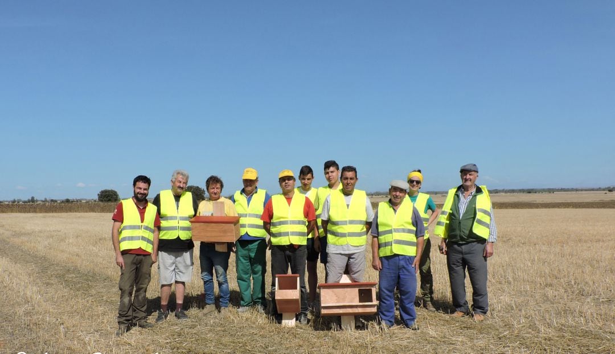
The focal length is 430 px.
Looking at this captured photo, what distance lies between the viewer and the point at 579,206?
192 ft

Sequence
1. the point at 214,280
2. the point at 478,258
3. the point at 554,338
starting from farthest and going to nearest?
the point at 214,280 → the point at 478,258 → the point at 554,338

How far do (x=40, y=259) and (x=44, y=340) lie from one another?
9684 millimetres

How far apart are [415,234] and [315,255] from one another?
1951mm

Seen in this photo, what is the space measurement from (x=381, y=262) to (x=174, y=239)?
11.5 ft

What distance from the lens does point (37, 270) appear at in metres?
12.3

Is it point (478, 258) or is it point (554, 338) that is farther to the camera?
point (478, 258)

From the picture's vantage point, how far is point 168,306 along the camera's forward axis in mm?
8219

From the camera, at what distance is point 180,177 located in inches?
285

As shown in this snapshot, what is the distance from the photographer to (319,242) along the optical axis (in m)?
7.45

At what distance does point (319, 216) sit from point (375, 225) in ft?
3.32

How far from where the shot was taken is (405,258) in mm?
6719

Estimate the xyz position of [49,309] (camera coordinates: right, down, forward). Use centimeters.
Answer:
(-469, 241, 777)

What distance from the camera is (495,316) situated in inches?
279

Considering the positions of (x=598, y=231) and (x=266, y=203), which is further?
(x=598, y=231)

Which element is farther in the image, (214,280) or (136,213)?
(214,280)

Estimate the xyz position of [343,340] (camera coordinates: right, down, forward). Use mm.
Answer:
(511, 2350, 6121)

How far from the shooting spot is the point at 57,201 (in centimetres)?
7194

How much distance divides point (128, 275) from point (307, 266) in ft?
9.95

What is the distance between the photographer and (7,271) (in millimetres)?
11758

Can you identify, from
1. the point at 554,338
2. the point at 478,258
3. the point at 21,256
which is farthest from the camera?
the point at 21,256

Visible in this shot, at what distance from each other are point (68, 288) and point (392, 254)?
24.7 feet

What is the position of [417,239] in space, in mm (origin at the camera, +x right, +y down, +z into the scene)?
(1769, 1001, 6844)
